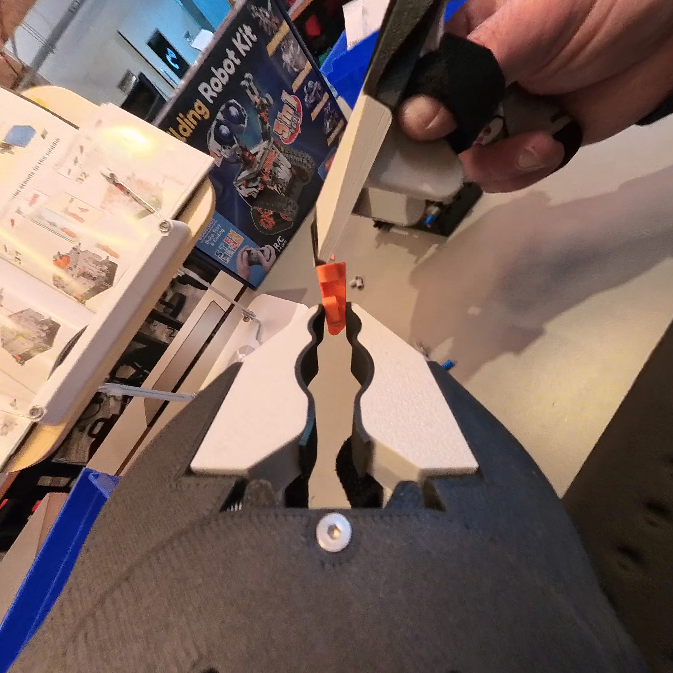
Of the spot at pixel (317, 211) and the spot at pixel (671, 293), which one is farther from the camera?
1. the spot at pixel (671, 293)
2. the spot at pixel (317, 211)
1
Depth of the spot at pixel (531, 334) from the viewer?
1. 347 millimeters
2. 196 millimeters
2
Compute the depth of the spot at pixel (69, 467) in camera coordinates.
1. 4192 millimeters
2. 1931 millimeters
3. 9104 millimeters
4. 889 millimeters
2
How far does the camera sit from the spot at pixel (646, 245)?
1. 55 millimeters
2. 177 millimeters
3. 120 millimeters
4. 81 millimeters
2
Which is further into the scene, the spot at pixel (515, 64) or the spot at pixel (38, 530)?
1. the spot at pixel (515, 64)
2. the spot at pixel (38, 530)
2
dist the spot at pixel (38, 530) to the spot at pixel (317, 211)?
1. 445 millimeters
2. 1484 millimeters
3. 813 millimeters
3
